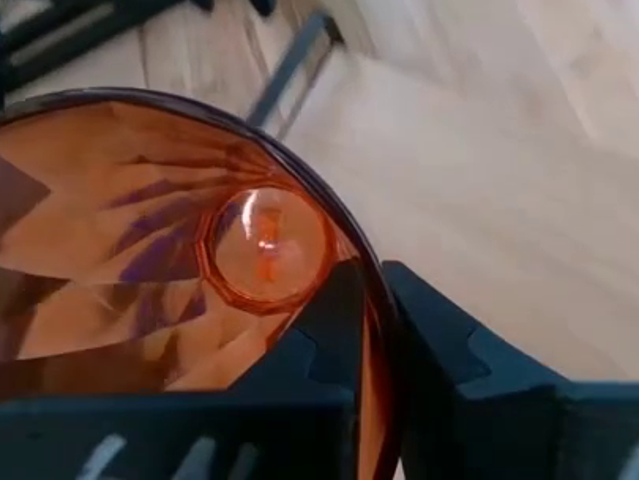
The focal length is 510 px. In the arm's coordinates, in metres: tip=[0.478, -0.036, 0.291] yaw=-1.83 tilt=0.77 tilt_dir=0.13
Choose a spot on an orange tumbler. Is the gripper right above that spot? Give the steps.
Orange tumbler: pixel (111, 283)
Where the gripper would land: (477, 350)
Error right in the image ≈ -0.069 m
Error up in the image ≈ 0.003 m
Image right, in the arm's axes = (cos(yaw), sin(yaw)) = (cos(-1.83), sin(-1.83)) = (-0.256, -0.967)
Image up, in the arm's axes = (-sin(yaw), cos(yaw)) = (0.967, -0.256)
Move = error right · image right + error up · image up = -0.069 · (-0.256, -0.967) + 0.003 · (0.967, -0.256) = (0.021, 0.066) m
Goal = tip + move = (0.478, -0.036) + (0.021, 0.066) = (0.499, 0.030) m
Length of the move = √(0.021² + 0.066²) = 0.069 m
Lined up (within 0.02 m)? 0.069 ≥ 0.02, so no
